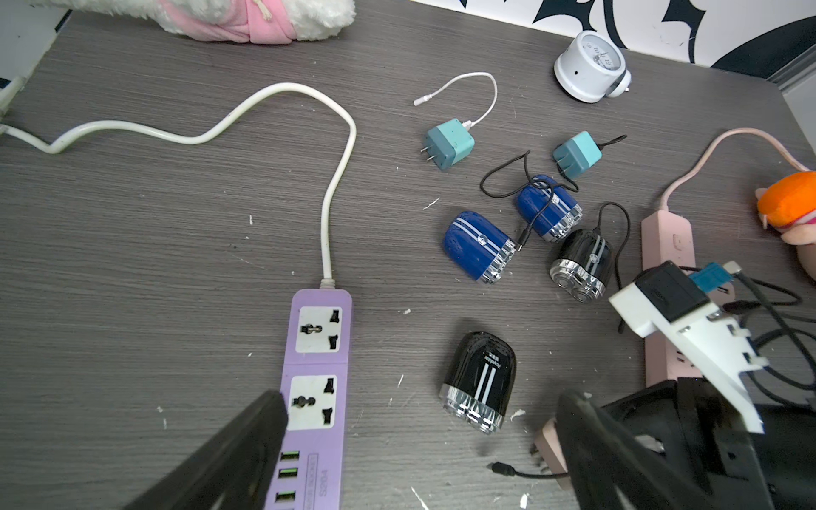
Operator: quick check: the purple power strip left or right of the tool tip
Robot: left
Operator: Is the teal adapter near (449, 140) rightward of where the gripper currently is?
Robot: Yes
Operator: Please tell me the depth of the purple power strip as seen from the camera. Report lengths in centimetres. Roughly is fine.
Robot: 19
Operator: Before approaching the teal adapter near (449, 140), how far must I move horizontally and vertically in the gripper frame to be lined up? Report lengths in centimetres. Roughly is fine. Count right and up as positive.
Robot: (4, 4)
